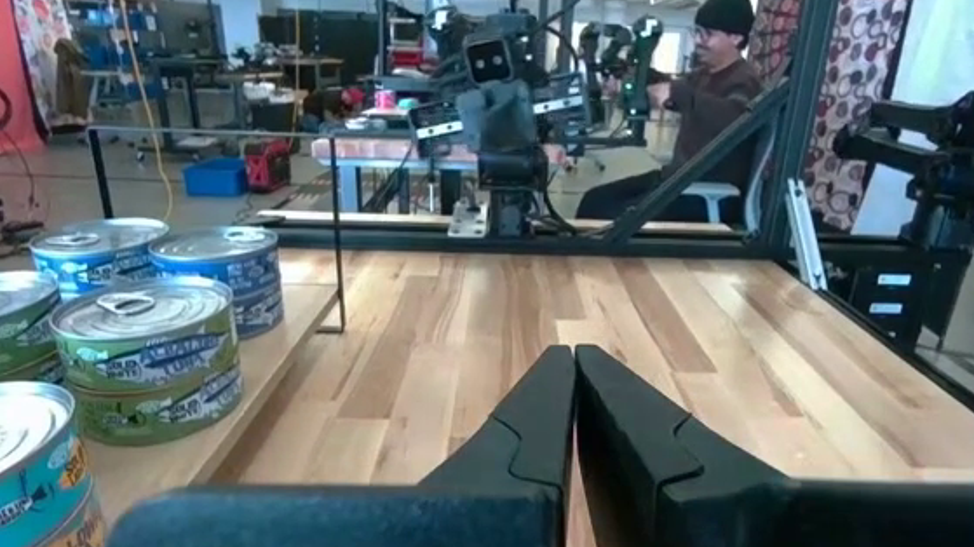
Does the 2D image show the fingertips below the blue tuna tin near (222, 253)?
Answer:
Yes
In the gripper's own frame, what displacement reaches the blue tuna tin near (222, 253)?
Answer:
22.3cm left, 6.4cm down, 27.6cm forward
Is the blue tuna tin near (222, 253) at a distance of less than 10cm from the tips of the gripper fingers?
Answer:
No
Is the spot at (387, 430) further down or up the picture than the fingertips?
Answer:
Down
